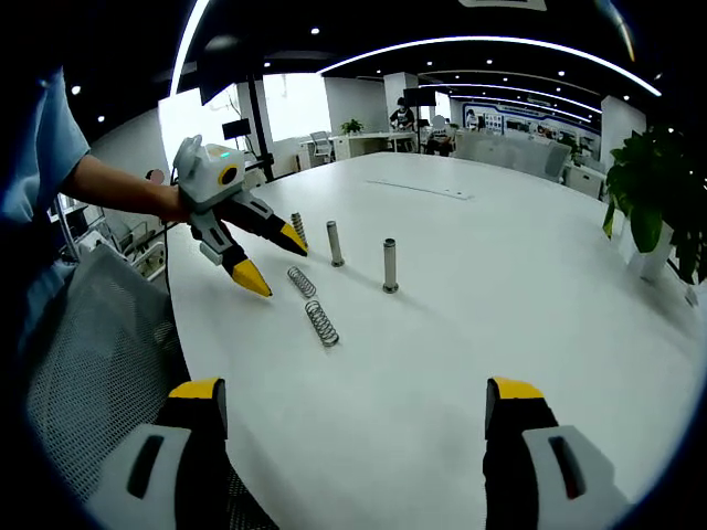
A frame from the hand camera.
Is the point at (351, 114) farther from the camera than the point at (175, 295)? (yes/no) yes
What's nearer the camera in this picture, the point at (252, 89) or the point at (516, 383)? point at (516, 383)
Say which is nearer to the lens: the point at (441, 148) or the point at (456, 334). point at (456, 334)
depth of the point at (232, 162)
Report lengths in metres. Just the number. 0.202
